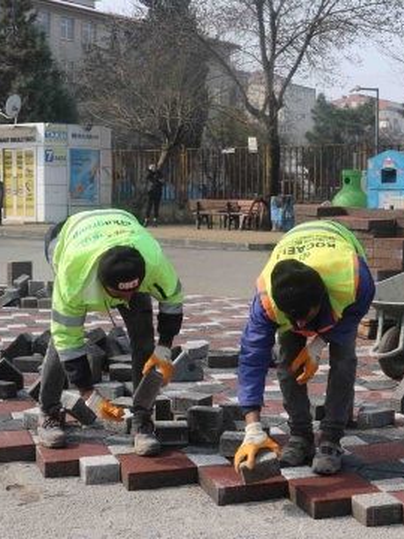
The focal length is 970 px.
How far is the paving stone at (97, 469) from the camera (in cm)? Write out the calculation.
Edges: (79, 469), (120, 469)
Actual size ≈ 20.4 cm
Apparent size = 120 − 79 = 41 px
Distance from the camera = focal length × actual size / apparent size = 970 × 20.4 / 41 = 482.6 cm
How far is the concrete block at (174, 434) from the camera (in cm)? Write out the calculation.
Edges: (155, 432), (189, 432)
Actual size ≈ 18.5 cm
Apparent size = 189 − 155 = 34 px
Distance from the camera = focal length × actual size / apparent size = 970 × 18.5 / 34 = 527.8 cm
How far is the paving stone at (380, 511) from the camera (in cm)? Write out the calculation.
Edges: (351, 509), (402, 509)
Actual size ≈ 22.6 cm
Apparent size = 402 − 351 = 51 px
Distance from the camera = focal length × actual size / apparent size = 970 × 22.6 / 51 = 429.8 cm
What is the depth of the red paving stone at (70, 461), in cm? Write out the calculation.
Edges: (35, 459), (110, 453)
Actual size ≈ 38.3 cm
Apparent size = √((110 − 35)² + (459 − 453)²) = 75 px
Distance from the camera = focal length × actual size / apparent size = 970 × 38.3 / 75 = 495.3 cm
